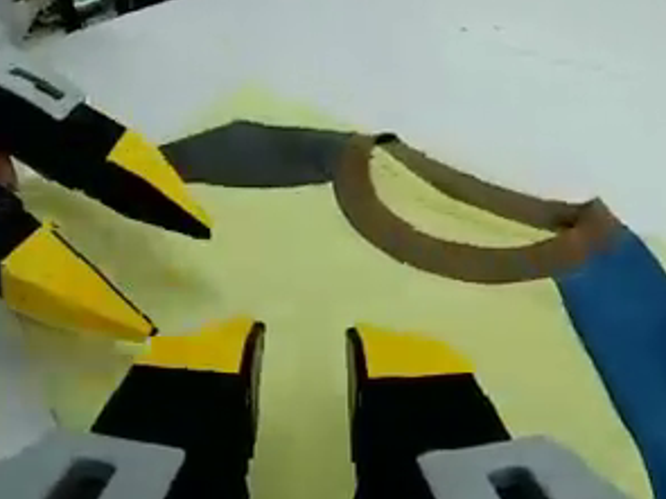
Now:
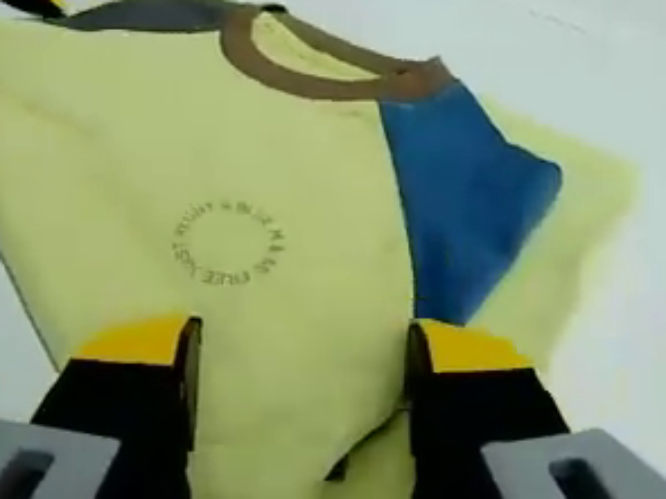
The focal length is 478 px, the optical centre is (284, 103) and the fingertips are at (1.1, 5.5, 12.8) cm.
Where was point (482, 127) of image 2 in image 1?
[662, 286]
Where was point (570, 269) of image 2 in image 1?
out of view
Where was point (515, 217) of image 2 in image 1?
out of view
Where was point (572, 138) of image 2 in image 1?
out of view
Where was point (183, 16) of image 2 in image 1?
[282, 163]
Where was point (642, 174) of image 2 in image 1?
out of view
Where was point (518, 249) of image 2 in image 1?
out of view
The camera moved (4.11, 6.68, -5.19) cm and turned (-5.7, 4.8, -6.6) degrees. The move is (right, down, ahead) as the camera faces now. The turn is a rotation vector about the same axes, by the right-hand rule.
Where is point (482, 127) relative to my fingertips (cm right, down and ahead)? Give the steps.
Same point in image 1: (662, 286)
Lens distortion: too large to triangulate
Estimated depth ≈ 20.8 cm
Right of the camera ≈ 9.2 cm
Down from the camera ≈ 1.1 cm
From the fingertips = (right, down, depth) − fingertips = (9.2, 1.1, 20.8) − (1.1, 5.5, 12.8) = (8.1, -4.4, 8.0) cm
Is that point where the fingertips would close? no
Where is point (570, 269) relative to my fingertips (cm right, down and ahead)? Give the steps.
Same point in image 1: out of view, so can't triangulate
Estimated depth ≈ 13.9 cm
Right of the camera ≈ 10.1 cm
Down from the camera ≈ 5.9 cm
From the fingertips = (right, down, depth) − fingertips = (10.1, 5.9, 13.9) − (1.1, 5.5, 12.8) = (9.0, 0.4, 1.1) cm
Is that point where the fingertips would close? no
